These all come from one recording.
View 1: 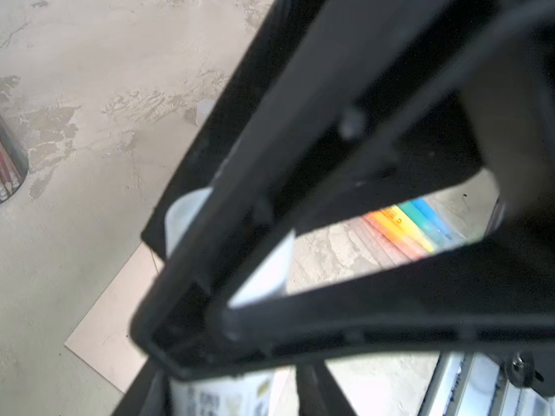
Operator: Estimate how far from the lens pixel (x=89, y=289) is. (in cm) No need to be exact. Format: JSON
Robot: {"result_cm": 27}
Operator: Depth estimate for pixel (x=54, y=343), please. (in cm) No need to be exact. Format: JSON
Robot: {"result_cm": 25}
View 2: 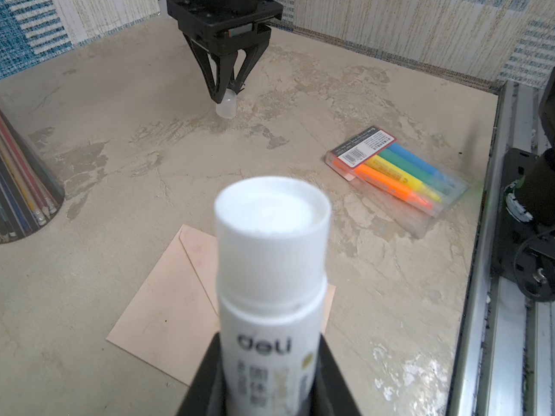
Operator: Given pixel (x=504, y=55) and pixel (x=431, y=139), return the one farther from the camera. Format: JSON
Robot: {"result": "pixel (x=504, y=55)"}
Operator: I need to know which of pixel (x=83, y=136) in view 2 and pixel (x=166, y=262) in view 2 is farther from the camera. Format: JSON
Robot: {"result": "pixel (x=83, y=136) in view 2"}
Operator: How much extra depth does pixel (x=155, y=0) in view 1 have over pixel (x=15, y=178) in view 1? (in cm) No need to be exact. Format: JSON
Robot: {"result_cm": 20}
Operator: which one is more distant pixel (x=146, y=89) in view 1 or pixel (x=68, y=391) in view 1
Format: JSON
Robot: {"result": "pixel (x=146, y=89) in view 1"}
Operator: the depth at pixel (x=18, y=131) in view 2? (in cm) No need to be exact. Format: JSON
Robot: {"result_cm": 26}
